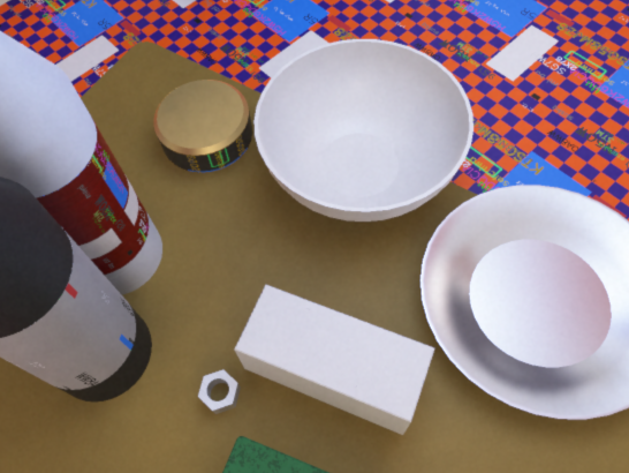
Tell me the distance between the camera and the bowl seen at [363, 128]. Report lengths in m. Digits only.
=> 0.522
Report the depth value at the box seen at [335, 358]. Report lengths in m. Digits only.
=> 0.378
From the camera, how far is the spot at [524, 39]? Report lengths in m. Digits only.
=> 0.573
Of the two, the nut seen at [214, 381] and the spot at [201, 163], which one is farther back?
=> spot at [201, 163]
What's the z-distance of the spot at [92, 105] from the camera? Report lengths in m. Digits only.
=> 0.554
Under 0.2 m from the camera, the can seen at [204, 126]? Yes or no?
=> no
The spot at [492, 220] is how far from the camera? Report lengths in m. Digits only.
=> 0.465
